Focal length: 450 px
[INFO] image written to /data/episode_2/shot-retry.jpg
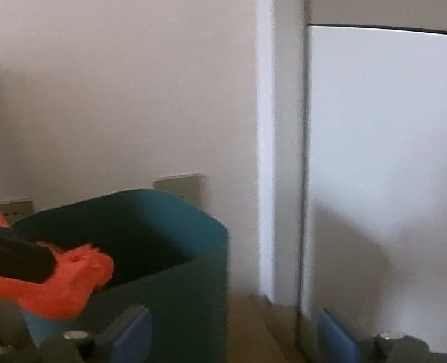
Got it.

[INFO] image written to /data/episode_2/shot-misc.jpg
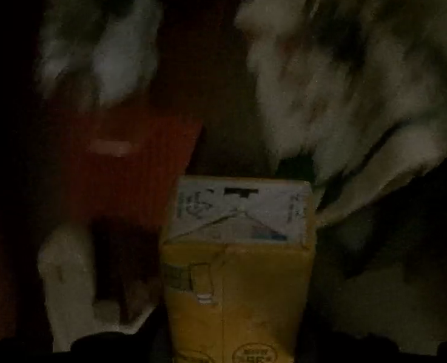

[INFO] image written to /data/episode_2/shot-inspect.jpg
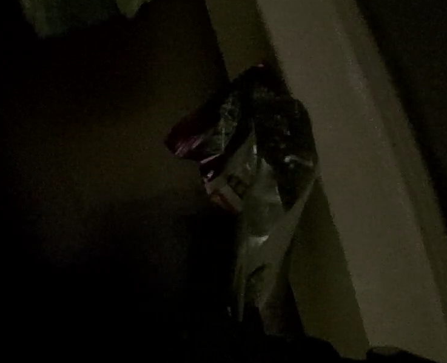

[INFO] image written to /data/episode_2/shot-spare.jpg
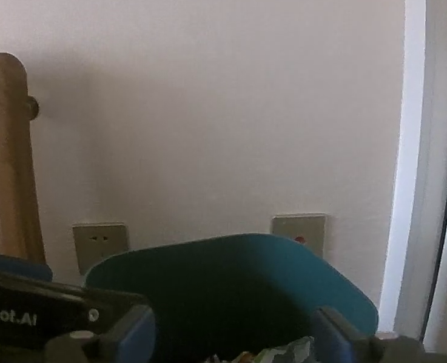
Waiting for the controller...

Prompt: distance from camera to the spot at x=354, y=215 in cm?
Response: ~68.1 cm.

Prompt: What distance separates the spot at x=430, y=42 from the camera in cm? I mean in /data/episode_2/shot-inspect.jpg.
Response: ~18.2 cm.

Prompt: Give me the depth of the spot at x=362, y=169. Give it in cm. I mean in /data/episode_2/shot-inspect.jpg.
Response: ~20.4 cm.

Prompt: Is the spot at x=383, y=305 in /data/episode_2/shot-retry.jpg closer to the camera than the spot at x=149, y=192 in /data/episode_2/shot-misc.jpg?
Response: No.

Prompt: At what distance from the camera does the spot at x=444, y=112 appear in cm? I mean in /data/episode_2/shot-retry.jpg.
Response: ~41.7 cm.

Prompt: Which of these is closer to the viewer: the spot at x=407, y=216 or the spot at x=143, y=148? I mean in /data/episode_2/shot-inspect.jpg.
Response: The spot at x=407, y=216.

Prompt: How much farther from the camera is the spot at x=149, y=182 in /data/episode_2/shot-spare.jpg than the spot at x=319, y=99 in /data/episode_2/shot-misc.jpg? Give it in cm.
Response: 35.3 cm.

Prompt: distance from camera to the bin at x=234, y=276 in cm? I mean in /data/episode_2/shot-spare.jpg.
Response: ~52.6 cm.

